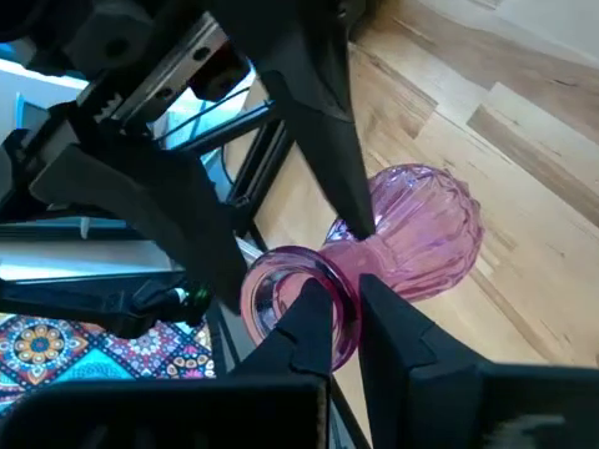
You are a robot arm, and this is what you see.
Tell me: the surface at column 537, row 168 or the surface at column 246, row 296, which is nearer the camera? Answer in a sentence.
Weighing the surface at column 537, row 168 against the surface at column 246, row 296 for camera distance, the nearer is the surface at column 246, row 296.
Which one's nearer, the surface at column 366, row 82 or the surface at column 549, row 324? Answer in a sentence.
Depth-wise, of the surface at column 366, row 82 and the surface at column 549, row 324, the nearer is the surface at column 549, row 324.
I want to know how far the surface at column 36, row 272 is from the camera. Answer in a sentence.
In this image, the depth of the surface at column 36, row 272 is roughly 247.3 cm.
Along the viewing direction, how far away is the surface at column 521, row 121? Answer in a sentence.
From where the picture was taken, the surface at column 521, row 121 is about 33.7 cm away.
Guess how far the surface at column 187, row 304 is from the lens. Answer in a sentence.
The z-distance from the camera to the surface at column 187, row 304 is 78.6 cm.
